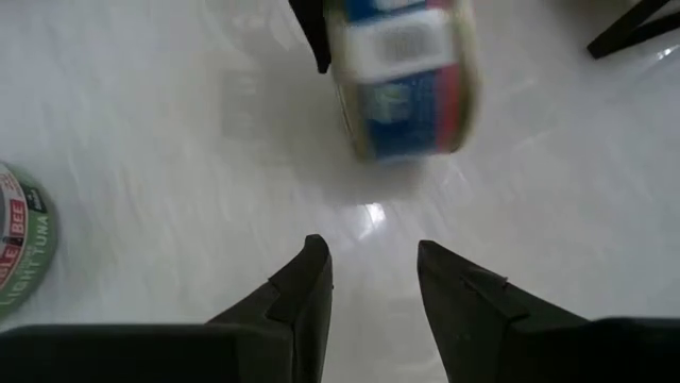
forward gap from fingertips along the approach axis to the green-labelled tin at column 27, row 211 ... 4.2 centimetres.
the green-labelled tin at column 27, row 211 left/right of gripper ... Left.
